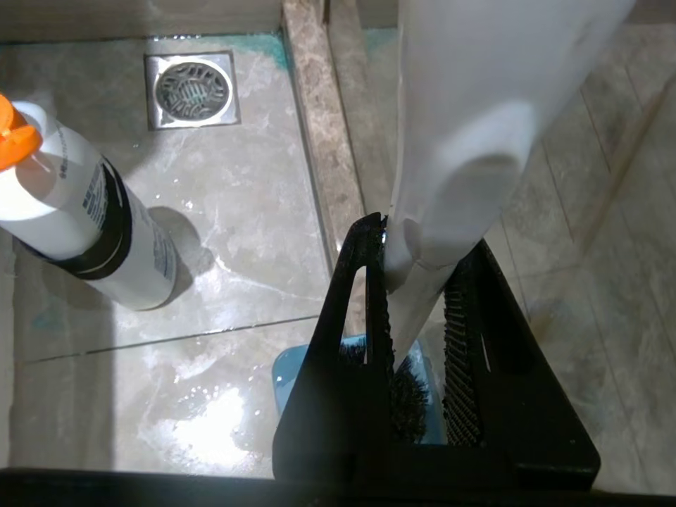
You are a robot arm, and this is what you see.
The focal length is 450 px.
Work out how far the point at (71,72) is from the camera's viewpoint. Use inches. 21.0 inches
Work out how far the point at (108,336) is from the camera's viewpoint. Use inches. 17.8 inches
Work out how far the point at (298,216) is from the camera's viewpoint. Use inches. 19.9 inches
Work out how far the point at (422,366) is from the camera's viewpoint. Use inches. 11.7 inches
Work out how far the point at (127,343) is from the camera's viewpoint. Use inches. 17.8 inches
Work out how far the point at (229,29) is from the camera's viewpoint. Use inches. 22.2 inches
